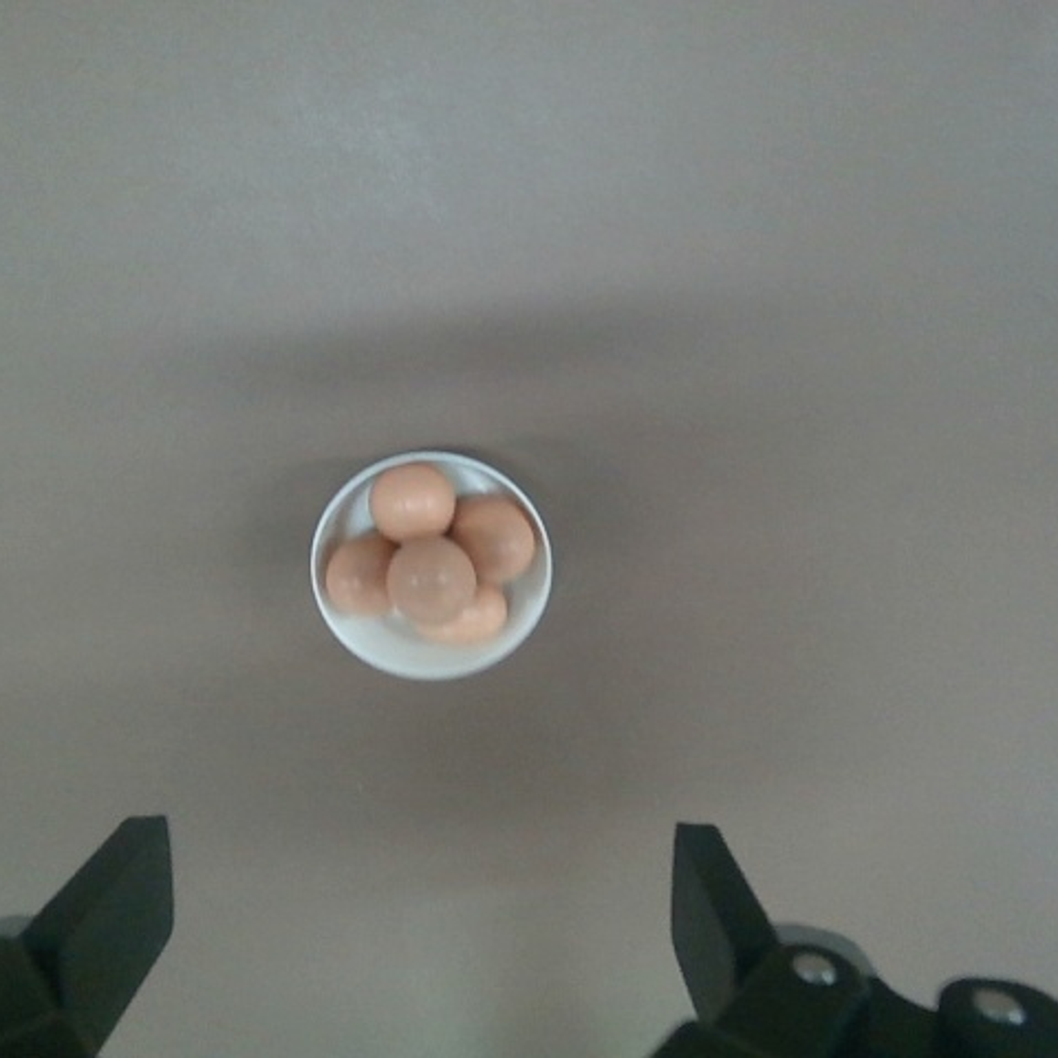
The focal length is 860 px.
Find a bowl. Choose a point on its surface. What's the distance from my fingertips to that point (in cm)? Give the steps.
Where the fingertips would meet: at (429, 842), depth ≈ 16.4 cm
Bowl: at (384, 640), depth ≈ 44.2 cm
Forward = object depth - fingertip depth = 44.2 - 16.4 = 27.8 cm
Right of the fingertips ≈ -4.2 cm
Down from the fingertips ≈ -0.4 cm
Straight-line distance = √(forward² + right² + down²) = √(27.8² + (-4.2)² + (-0.4)²) = 28.1 cm
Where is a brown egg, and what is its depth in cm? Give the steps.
Location: (415, 497)
Edges: (370, 509), (453, 493)
Apparent span = √((453 - 370)² + (509 - 493)²) = 85 px
Physical span ≈ 4.0 cm
Distance from the camera = focal length × physical span / apparent span = 860 × 4.0 / 85 = 40.5 cm
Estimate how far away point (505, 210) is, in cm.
41.0
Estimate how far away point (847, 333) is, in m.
0.438
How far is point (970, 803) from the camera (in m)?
0.542
